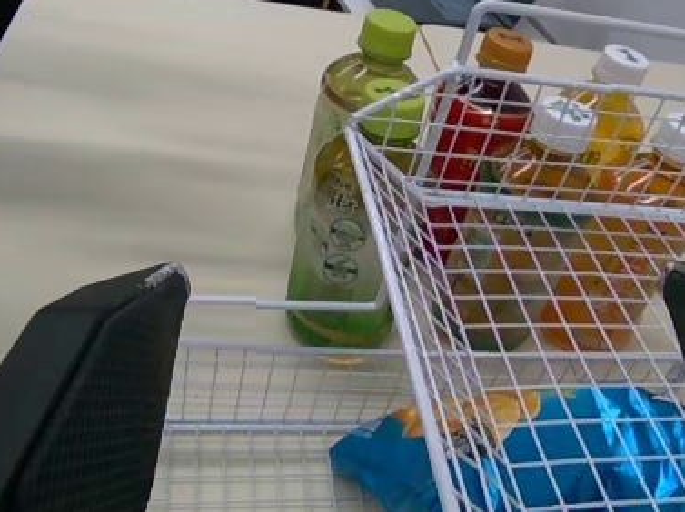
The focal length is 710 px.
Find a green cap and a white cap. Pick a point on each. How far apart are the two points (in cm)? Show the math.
Green cap: at (391, 33), depth ~ 30.7 cm
White cap: at (560, 120), depth ~ 32.9 cm
Offset across the image ~ 8.6 cm
Depth offset = 32.9 - 30.7 = 2.2 cm
Total distance = sqrt(offset across the image**2 + depth offset**2) = sqrt(8.6**2 + 2.2**2) = 8.9 cm
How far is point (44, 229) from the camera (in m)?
0.409
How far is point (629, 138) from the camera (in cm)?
37.6
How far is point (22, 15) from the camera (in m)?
0.599
